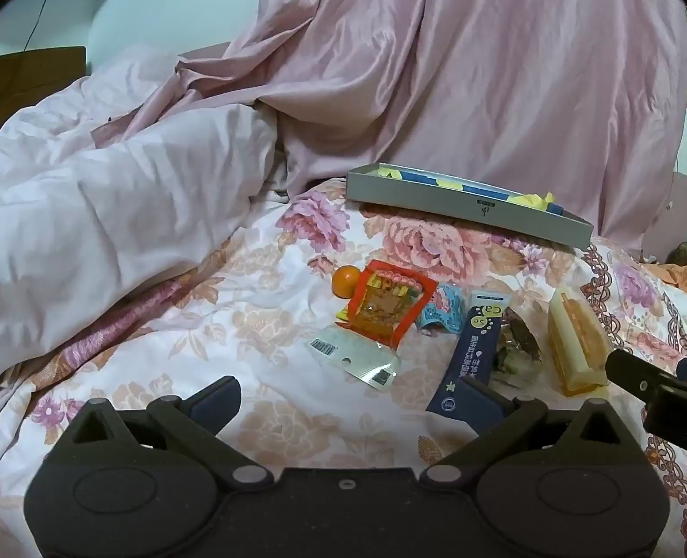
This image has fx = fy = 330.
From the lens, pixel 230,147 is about 37.6 cm away.
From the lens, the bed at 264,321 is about 29.2 cm away.
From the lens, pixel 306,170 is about 53.6 cm away.
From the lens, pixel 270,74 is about 55.5 cm away.
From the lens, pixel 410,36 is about 49.6 cm away.
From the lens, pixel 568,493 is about 4.2 cm away.
